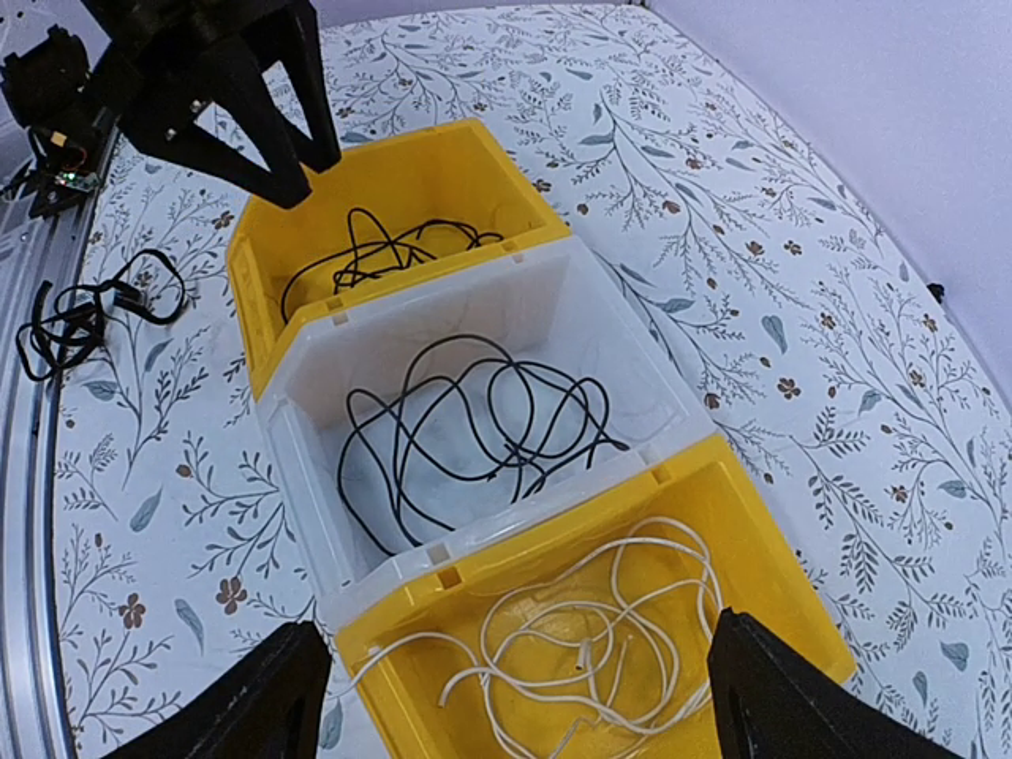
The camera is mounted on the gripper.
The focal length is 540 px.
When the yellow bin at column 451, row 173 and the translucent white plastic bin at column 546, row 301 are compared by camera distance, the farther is the yellow bin.
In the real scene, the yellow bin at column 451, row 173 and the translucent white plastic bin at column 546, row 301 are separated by 12.2 centimetres, point to point.
